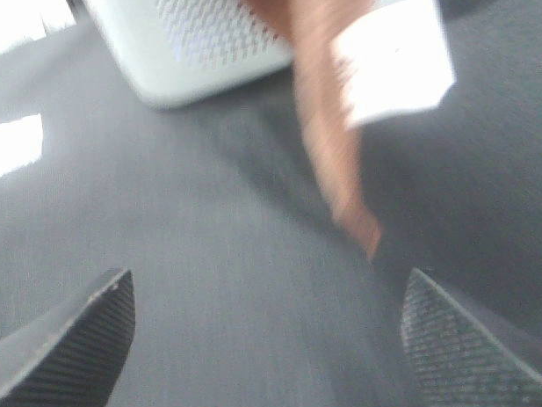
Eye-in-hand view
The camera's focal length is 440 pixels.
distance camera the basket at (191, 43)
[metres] 0.363 m.
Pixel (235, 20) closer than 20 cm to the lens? No.
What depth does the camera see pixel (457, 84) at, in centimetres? 38.7 cm.
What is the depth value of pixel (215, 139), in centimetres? 39.1 cm.
